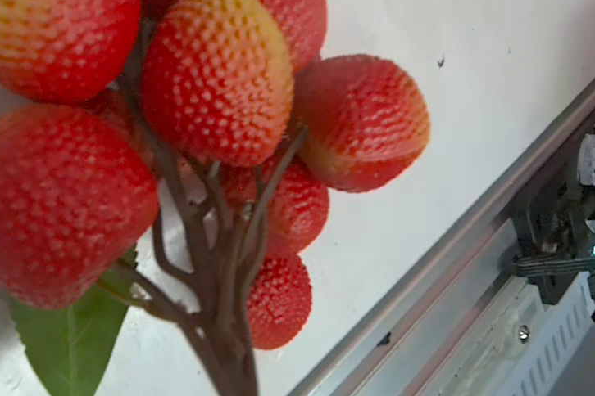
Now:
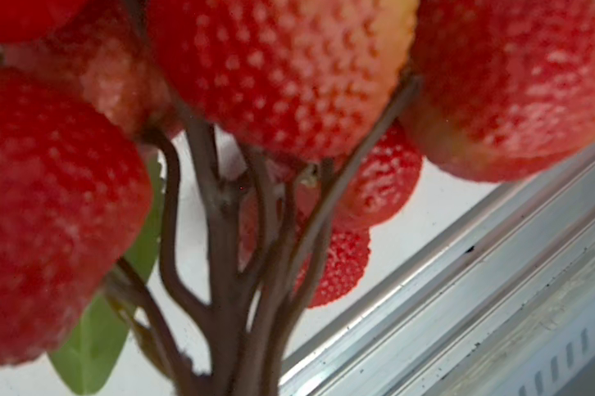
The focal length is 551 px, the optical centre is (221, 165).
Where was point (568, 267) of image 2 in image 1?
[467, 359]
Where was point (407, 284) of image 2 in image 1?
[340, 367]
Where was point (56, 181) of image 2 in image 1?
[106, 173]
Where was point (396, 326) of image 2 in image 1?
out of view
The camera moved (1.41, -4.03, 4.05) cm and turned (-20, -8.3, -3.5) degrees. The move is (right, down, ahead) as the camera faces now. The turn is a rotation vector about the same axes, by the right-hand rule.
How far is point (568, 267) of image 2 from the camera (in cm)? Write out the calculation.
In image 1: (467, 359)
Lens distortion: small, but non-square pixels can throw off triangulation
Depth by eye ≈ 25.1 cm
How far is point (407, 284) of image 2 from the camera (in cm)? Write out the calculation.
In image 1: (340, 367)
Lens distortion: small, but non-square pixels can throw off triangulation
Depth by eye ≈ 20.9 cm
